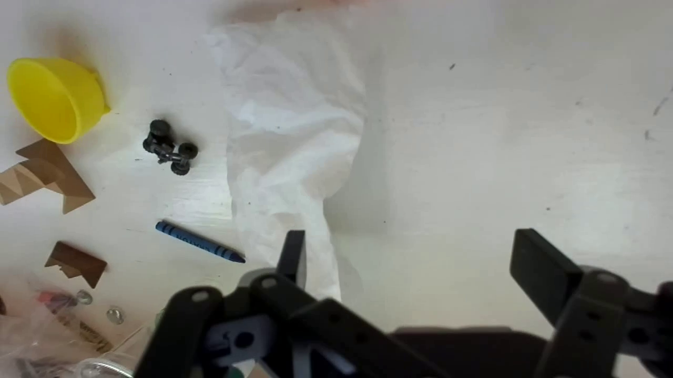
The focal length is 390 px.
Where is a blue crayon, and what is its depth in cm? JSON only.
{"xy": [200, 242], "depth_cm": 33.9}
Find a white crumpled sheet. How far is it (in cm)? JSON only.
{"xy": [295, 126], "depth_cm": 22.0}
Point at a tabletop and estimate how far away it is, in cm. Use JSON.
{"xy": [472, 158], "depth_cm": 22.6}
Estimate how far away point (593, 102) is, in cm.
19.2
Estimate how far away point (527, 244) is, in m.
0.15
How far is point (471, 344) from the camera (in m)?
0.09
